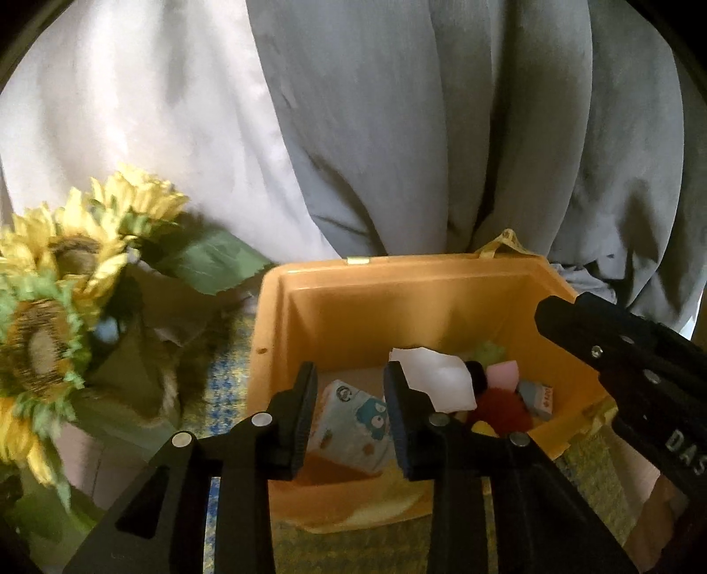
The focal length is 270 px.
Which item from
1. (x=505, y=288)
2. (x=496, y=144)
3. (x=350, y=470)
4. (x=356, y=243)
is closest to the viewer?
(x=350, y=470)

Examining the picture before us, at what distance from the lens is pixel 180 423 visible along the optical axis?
220 mm

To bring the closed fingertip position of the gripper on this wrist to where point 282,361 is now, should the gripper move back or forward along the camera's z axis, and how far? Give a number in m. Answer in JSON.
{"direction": "forward", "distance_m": 0.030}

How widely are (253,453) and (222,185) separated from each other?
0.763 feet

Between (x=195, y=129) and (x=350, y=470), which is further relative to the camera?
(x=195, y=129)

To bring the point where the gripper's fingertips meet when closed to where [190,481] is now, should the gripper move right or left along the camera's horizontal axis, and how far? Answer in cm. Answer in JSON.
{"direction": "left", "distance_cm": 4.3}

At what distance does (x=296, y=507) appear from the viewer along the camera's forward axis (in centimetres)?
8.5

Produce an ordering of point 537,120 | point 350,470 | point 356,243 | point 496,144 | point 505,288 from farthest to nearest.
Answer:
point 356,243 > point 505,288 > point 496,144 > point 537,120 > point 350,470

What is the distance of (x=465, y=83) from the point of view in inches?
6.15

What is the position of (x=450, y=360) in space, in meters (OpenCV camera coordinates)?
(0.094, 0.056, 0.238)

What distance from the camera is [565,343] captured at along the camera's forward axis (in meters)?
0.083

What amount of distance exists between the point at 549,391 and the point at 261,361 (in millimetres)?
267

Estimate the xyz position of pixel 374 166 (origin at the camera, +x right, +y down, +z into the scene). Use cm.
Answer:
(2.1, -11.2, 20.8)

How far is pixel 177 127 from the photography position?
15.8 cm

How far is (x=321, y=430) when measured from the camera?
0.148m

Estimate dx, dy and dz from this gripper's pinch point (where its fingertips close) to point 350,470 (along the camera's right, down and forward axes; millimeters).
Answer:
(0, 69, 13)

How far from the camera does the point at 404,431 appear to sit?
7.3 cm

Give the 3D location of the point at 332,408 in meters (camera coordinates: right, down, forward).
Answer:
(-0.011, 0.066, 0.157)

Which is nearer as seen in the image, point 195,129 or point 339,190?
point 195,129

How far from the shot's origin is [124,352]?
5.34 inches

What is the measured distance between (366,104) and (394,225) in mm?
120

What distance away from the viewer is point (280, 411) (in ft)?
0.284

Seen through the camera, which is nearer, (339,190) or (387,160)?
(387,160)

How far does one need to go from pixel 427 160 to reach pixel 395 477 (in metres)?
0.223

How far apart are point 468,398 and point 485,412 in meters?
0.029

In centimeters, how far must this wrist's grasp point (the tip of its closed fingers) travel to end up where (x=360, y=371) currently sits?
17.3
